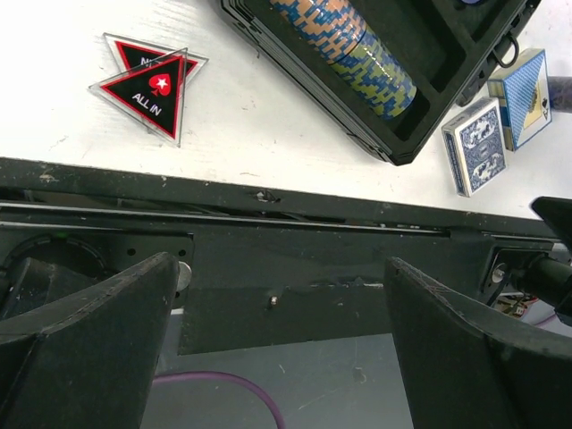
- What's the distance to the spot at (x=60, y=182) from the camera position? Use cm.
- Around 29.0 cm.
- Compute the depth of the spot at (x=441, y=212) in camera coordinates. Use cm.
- Around 46.0 cm.
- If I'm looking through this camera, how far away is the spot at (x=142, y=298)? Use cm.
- Around 11.7 cm.
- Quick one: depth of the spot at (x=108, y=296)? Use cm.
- Around 9.8 cm.
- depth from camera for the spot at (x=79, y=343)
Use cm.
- Around 8.3 cm.
